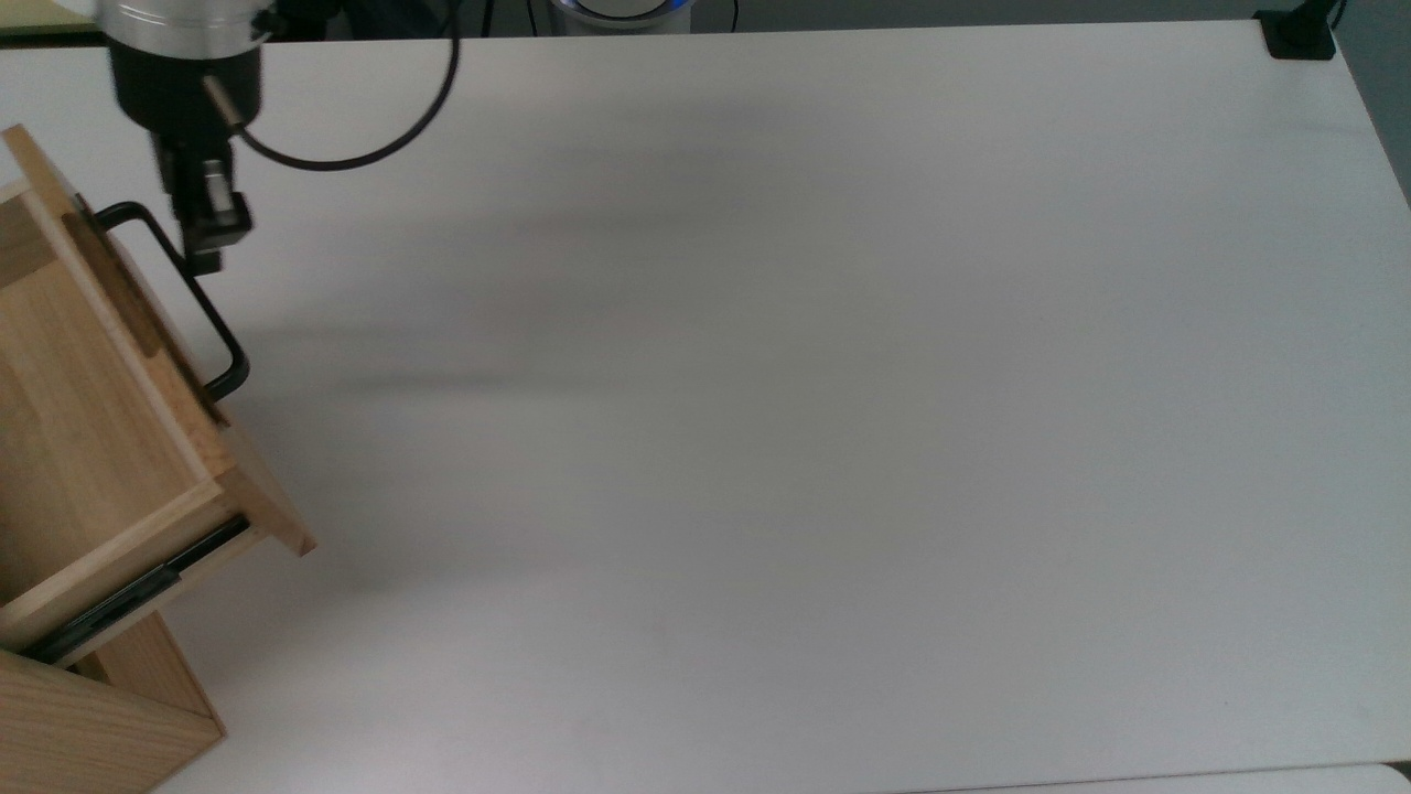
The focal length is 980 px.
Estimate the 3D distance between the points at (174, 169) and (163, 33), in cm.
10.2
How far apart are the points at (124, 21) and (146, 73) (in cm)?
3.1
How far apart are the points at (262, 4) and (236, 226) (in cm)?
12.5
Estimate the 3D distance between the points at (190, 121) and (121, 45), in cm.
4.5
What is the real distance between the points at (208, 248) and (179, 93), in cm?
13.6
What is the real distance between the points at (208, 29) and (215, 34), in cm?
0.5
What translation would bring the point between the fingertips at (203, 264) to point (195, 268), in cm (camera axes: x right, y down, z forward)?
0.2, 0.5, -1.4
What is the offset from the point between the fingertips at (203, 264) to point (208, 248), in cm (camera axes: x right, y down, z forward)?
1.6, -0.6, -2.4
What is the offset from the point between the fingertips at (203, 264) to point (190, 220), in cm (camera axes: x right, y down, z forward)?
1.8, -2.0, -5.0
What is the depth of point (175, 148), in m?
0.556
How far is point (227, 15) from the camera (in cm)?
48.1
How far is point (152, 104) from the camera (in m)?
0.512
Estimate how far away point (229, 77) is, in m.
0.514
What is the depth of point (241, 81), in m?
0.524
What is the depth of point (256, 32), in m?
0.503
